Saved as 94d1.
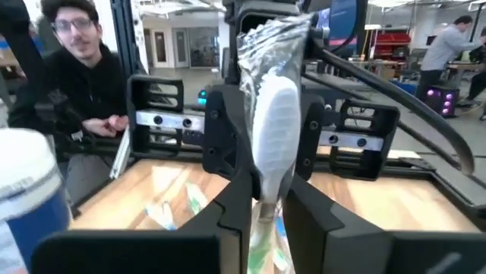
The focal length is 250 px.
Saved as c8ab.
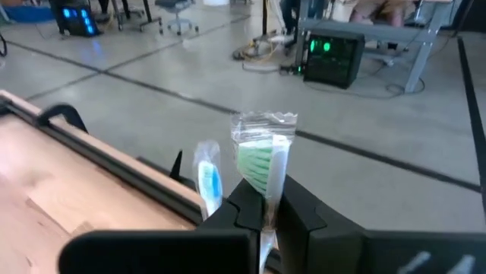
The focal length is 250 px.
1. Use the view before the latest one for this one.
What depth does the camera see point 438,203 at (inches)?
19.1
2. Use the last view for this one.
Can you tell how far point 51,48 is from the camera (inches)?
142.4
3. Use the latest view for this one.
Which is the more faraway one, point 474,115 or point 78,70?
point 78,70
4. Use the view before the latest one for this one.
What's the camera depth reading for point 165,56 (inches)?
186.1
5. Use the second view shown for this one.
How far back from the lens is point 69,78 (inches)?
109.5
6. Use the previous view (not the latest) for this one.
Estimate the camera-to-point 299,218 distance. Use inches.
3.1
